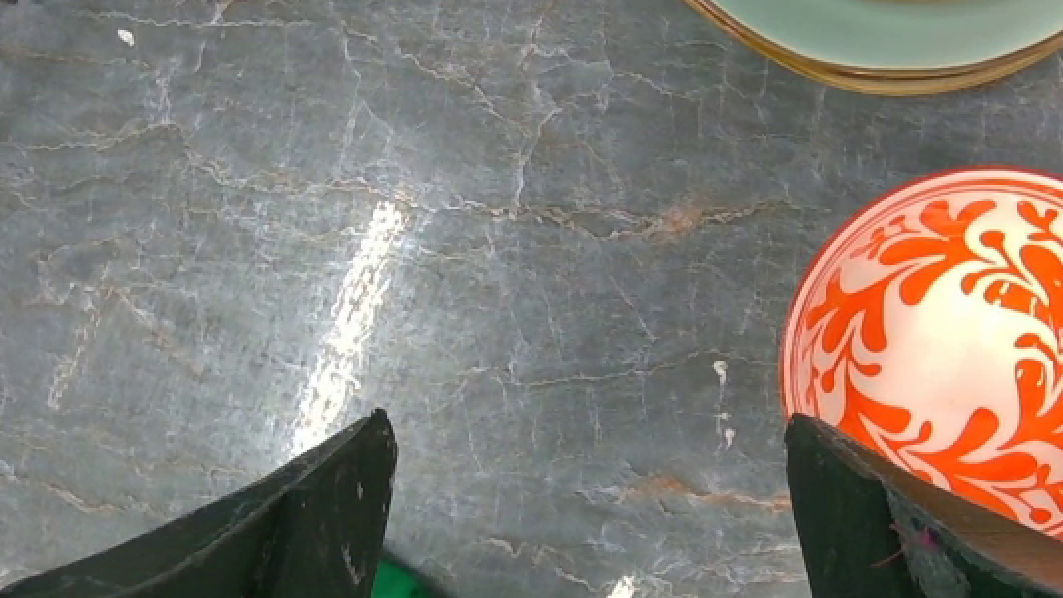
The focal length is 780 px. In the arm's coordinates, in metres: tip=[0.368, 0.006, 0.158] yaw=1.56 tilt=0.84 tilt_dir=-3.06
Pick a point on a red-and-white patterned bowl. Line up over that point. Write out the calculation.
Red-and-white patterned bowl: pixel (990, 327)
Spot straight below the gripper: (631, 376)
Gap right in the picture ≈ 0.123 m
Gap up in the picture ≈ 0.018 m
Picture right, in the arm's axes = (cos(yaw), sin(yaw)) = (cos(1.56), sin(1.56)) = (0.011, 1.000)
Picture up, in the arm's axes = (-sin(yaw), cos(yaw)) = (-1.000, 0.011)
Move = gap right × picture right + gap up × picture up = 0.123 × (0.011, 1.000) + 0.018 × (-1.000, 0.011) = (-0.017, 0.123) m
New position = tip + move = (0.368, 0.006) + (-0.017, 0.123) = (0.351, 0.129) m
Length of the move = √((-0.017)² + 0.123²) = 0.124 m
Already lined up (within 0.02 m)? 0.124 ≥ 0.02, so no
